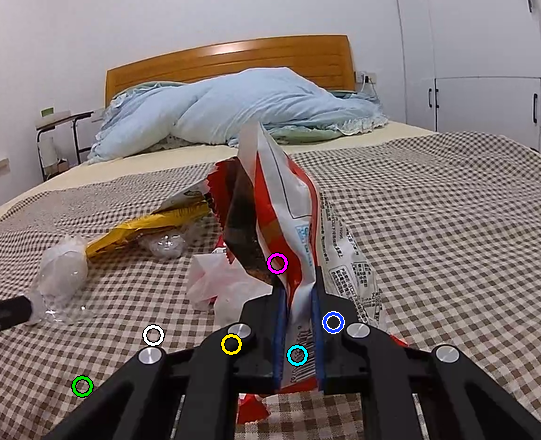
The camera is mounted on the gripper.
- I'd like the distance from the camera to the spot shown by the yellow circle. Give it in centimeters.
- Around 7.1 centimetres.
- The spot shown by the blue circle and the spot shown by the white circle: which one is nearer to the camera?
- The spot shown by the blue circle.
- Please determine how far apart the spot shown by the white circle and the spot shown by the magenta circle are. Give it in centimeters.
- Around 13.2 centimetres.
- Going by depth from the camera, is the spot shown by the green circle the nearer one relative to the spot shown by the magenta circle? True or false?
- False.
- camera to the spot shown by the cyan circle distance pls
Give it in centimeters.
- Around 9.9 centimetres.
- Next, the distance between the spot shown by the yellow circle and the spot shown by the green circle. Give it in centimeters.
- Around 15.1 centimetres.
